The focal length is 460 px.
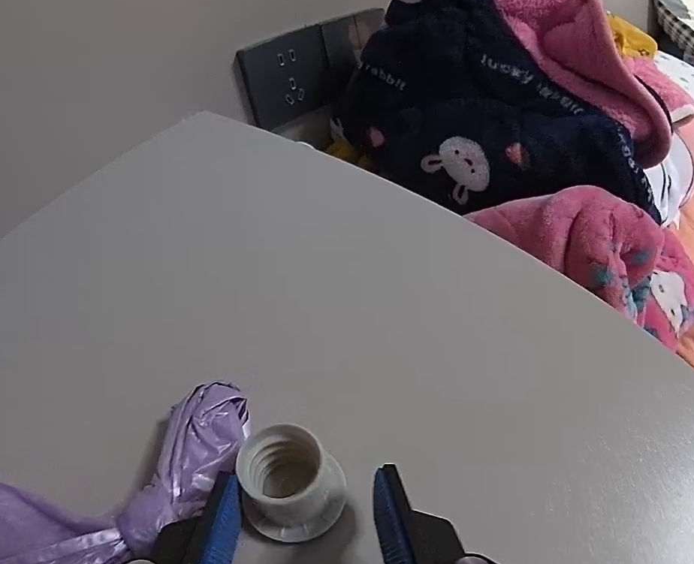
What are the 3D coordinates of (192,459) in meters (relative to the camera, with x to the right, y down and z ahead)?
(-0.046, 0.052, 0.124)

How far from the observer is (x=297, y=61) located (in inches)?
15.27

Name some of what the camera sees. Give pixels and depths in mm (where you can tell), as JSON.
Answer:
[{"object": "dark wall socket plate", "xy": [284, 80], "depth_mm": 391}, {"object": "purple bag", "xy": [43, 531], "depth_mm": 96}, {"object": "white threaded socket", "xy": [291, 490]}]

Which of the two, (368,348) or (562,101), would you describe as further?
(562,101)

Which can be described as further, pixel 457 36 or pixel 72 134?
pixel 457 36

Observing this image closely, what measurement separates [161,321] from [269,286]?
0.165 ft

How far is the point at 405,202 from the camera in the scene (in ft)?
0.757

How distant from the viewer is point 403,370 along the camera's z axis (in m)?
0.162

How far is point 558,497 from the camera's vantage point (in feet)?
0.401

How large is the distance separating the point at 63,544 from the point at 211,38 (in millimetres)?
361

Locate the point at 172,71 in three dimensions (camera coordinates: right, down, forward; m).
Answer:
(-0.131, -0.173, 0.321)

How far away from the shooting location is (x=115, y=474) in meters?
0.141

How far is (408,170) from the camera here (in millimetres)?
351

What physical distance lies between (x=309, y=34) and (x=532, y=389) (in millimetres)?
366

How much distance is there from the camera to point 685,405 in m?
0.137

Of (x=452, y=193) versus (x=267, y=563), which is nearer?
(x=267, y=563)

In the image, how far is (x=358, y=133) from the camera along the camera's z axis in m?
0.393

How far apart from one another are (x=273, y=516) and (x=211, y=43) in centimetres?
35.2
